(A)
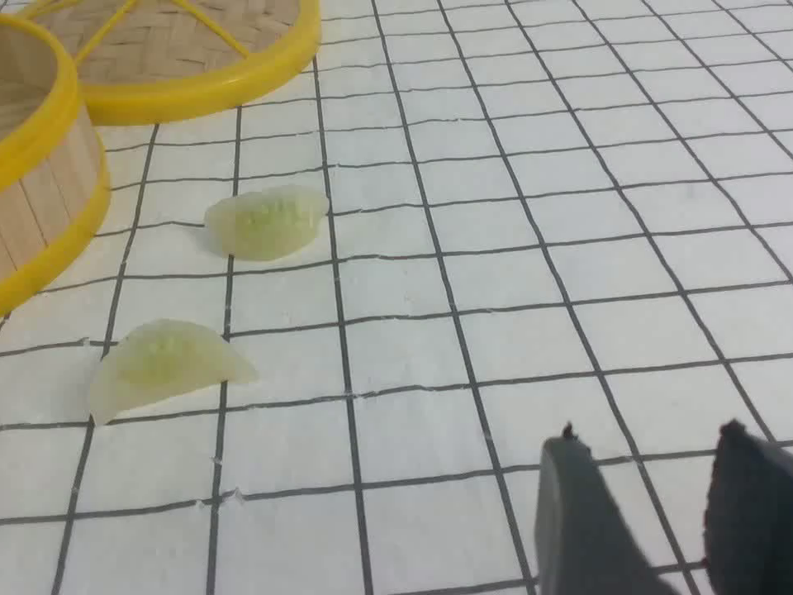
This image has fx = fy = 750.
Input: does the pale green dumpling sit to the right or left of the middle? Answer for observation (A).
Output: Left.
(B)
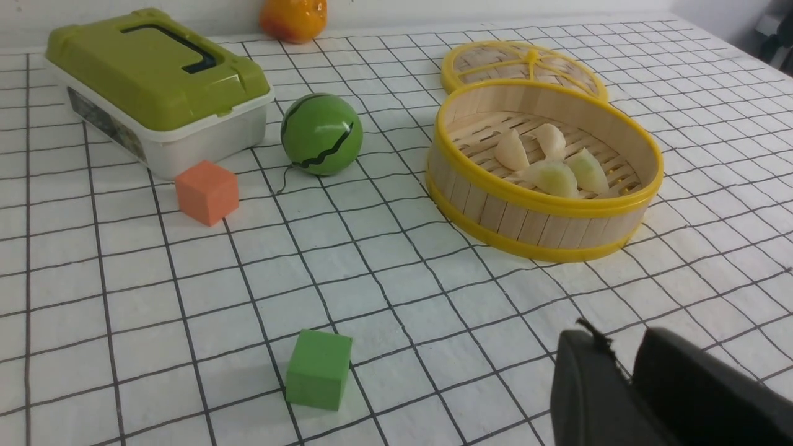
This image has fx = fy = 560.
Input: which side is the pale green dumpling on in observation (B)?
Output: Right.
